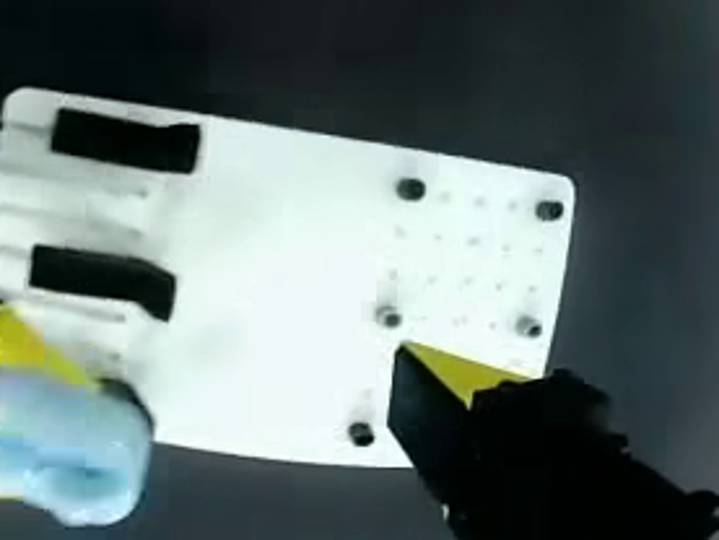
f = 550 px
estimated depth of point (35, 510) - 0.24 metres.
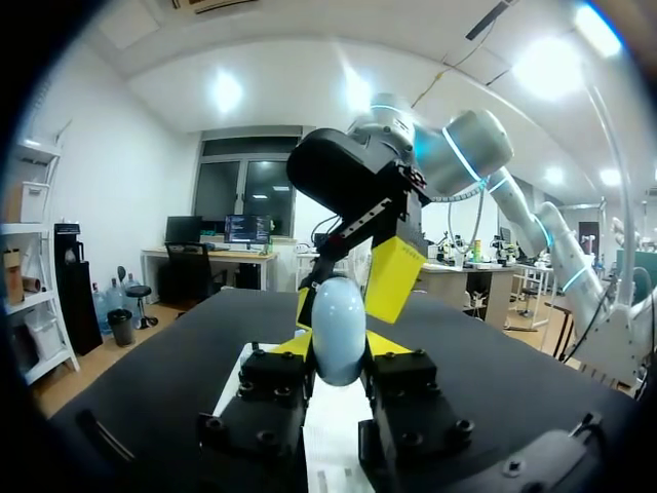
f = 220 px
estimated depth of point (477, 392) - 0.17 metres.
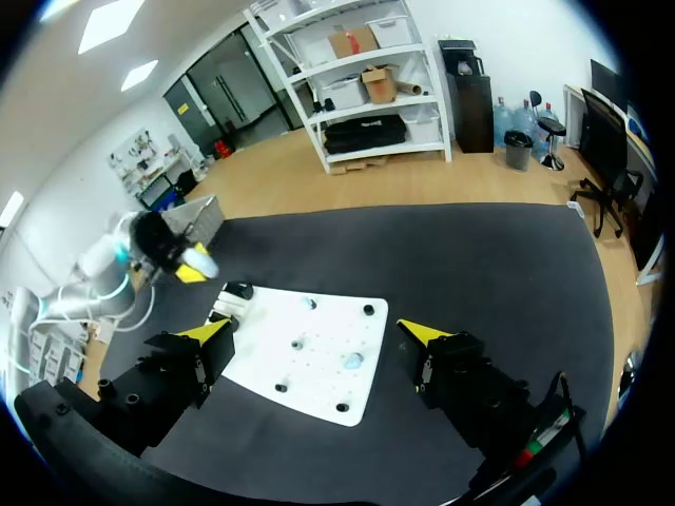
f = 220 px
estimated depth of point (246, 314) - 0.33 metres.
